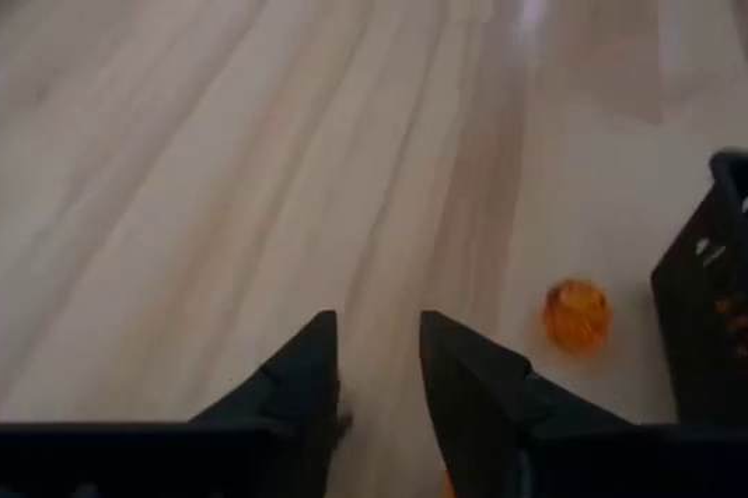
| end effector line-up move for the black basket at (723, 274) | right: 94 mm; up: 8 mm |
| end effector to the black basket at (723, 274) axial | 20 mm |
